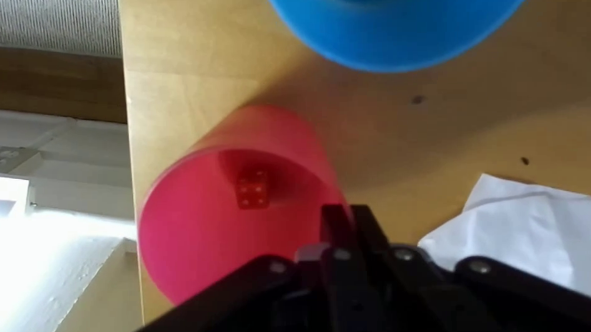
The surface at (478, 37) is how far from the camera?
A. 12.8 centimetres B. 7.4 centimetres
A
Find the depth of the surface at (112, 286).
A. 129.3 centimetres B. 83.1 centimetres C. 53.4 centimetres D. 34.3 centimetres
C
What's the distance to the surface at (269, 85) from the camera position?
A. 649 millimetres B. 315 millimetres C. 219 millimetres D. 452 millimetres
C
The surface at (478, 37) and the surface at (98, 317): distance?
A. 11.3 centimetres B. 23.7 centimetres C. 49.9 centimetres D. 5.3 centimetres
C
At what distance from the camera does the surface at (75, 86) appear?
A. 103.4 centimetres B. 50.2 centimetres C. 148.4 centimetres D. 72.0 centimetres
A
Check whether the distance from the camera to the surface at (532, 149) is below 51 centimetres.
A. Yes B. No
A
